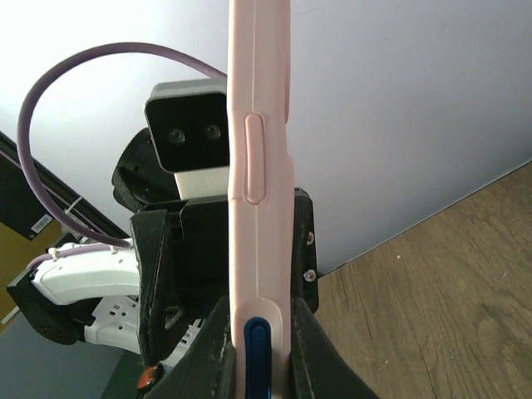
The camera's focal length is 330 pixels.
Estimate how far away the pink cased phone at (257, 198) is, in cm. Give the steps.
Physical size ≈ 1.4 cm
Edge pixels: (229, 199), (294, 198)
Size in pixels = √((294 - 229)² + (199 - 198)²) = 65 px
Distance from the camera = focal length × physical size / size in pixels = 330 × 1.4 / 65 = 7.1 cm
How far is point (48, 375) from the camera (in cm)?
278.8
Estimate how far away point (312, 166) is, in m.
0.640
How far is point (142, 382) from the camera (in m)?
0.856
